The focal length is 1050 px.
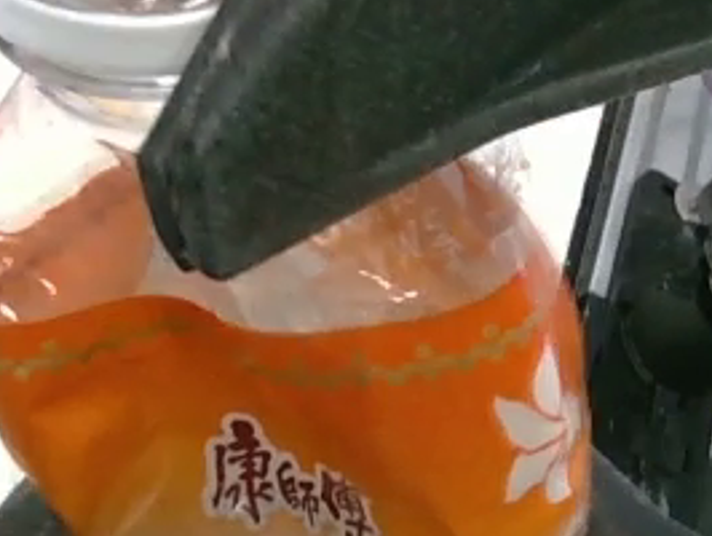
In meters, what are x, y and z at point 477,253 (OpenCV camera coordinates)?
(0.010, -0.001, 0.086)

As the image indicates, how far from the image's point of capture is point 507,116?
0.282 ft

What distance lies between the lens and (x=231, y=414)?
0.297 feet

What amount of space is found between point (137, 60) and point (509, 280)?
34 millimetres

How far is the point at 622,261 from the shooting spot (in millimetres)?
528

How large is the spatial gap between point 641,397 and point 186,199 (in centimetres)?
45.5

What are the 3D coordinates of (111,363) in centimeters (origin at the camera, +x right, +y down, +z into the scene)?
(-2.1, 0.8, 8.9)

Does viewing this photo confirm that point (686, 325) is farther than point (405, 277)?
Yes

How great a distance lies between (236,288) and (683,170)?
0.547 meters

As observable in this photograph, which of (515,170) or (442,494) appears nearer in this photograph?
(442,494)

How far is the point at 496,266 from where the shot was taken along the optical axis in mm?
86

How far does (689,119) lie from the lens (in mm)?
610

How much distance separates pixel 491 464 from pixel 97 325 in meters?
0.035

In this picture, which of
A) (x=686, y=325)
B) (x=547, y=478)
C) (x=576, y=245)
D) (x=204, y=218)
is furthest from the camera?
(x=576, y=245)

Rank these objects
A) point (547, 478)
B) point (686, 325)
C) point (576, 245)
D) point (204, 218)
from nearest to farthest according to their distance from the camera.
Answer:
point (204, 218) → point (547, 478) → point (686, 325) → point (576, 245)

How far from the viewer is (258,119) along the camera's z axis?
69mm

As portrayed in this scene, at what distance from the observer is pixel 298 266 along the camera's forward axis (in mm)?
82

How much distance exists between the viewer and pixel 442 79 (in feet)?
0.259

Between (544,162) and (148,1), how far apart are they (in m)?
0.493

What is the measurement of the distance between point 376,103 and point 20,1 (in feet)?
0.084

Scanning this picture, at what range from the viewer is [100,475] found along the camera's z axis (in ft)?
0.314

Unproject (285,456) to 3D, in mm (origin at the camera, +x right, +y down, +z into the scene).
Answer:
(-6, 16, 91)

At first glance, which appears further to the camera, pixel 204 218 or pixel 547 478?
pixel 547 478
